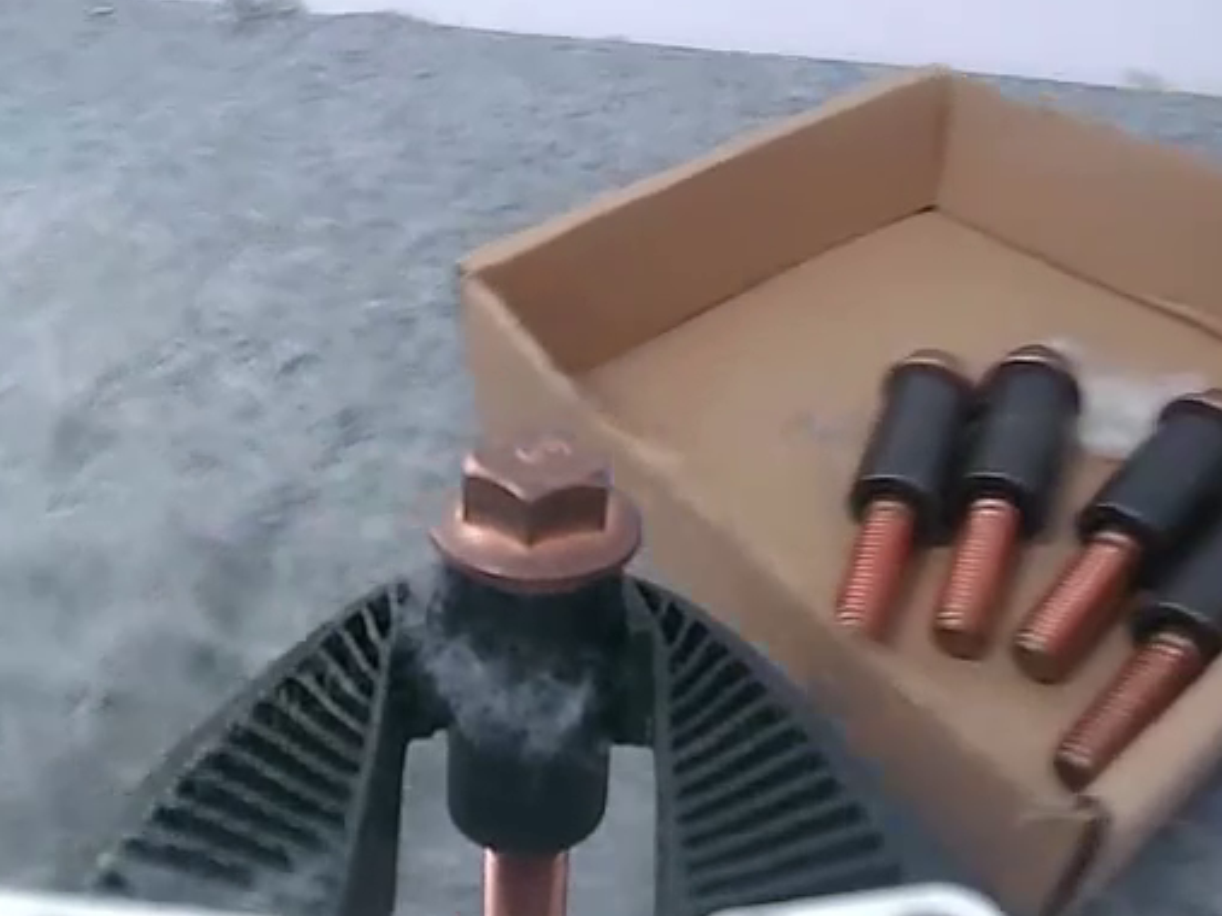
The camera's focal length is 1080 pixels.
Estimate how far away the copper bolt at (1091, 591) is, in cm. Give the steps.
Physical size ≈ 3.1 cm
Opposite edges: (1029, 673), (1132, 539)
Size in pixels = √((1132 - 1029)² + (673 - 539)²) = 169 px
Distance from the camera = focal length · physical size / size in pixels = 1080 · 3.1 / 169 = 19.8 cm
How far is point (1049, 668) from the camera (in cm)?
18.4
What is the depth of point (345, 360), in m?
0.276
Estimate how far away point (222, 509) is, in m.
0.238
